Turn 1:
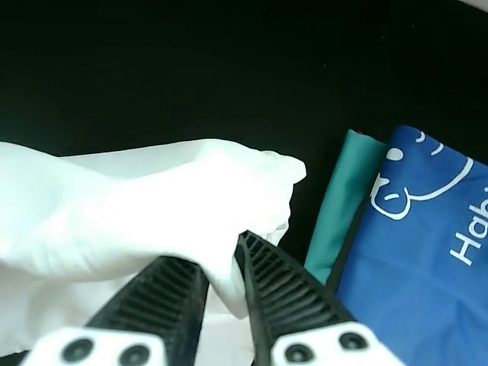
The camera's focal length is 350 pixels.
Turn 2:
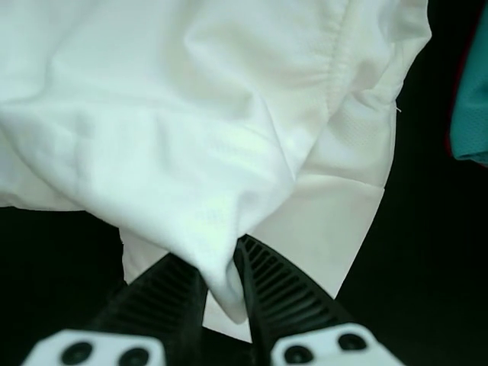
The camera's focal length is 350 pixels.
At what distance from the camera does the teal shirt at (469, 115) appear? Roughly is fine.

0.16 m

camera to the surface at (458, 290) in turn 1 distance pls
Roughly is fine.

0.23 m

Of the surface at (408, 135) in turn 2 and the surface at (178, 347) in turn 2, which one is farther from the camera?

The surface at (408, 135) in turn 2

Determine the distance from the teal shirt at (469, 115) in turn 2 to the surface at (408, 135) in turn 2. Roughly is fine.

0.03 m

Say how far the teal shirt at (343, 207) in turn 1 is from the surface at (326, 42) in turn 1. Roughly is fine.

0.15 m

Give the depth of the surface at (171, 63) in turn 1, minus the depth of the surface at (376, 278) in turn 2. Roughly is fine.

0.09 m

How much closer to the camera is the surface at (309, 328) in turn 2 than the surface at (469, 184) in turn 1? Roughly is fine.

0.17 m

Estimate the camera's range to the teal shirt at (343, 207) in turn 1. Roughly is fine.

0.27 m

